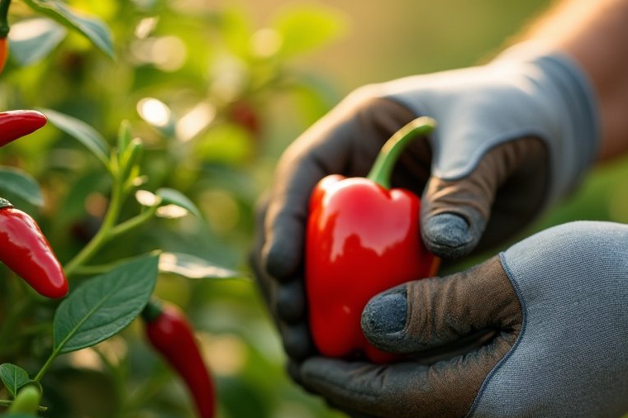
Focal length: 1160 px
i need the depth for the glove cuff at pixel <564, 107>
Approximately 25.6 inches.
